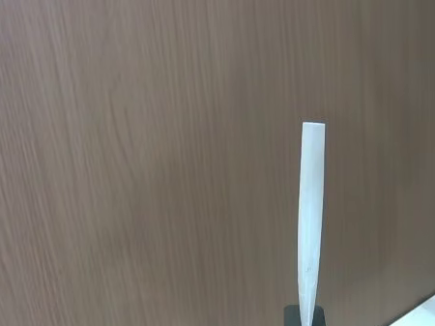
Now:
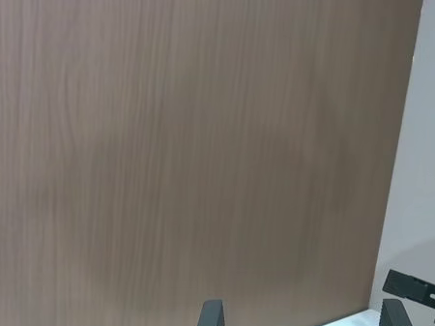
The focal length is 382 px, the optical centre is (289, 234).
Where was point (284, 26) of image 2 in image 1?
out of view
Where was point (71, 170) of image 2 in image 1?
[137, 207]
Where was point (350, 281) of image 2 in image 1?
[433, 255]
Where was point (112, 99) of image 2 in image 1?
[163, 118]
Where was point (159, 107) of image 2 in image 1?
[211, 115]
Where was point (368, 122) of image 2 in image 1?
[426, 77]
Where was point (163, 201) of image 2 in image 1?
[235, 217]
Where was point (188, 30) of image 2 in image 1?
[225, 20]
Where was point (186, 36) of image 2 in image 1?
[224, 27]
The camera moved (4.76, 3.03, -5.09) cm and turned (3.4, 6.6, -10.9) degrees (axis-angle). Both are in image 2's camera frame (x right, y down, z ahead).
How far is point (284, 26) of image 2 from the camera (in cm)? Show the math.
Match in image 1: out of view, so can't triangulate
Depth ≈ 53.4 cm
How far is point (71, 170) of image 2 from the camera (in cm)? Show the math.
Match in image 1: (137, 207)
Lens distortion: small
Without the rotation = (137, 207) rotated by (-3.4, -6.6, 10.9) degrees = (91, 195)
Disparity in y = 195 − 170 = 25 px
Pixels from centre = 195 − 234 = -39 px
Depth = (focal length × move down − pixels from centre × move ahead) ÷ disparity = (382 × 3.03 − (-39) × (-5.09)) ÷ 25 = (1157.46 − 198.51) ÷ 25 = 958.95 ÷ 25 = 38.4 cm
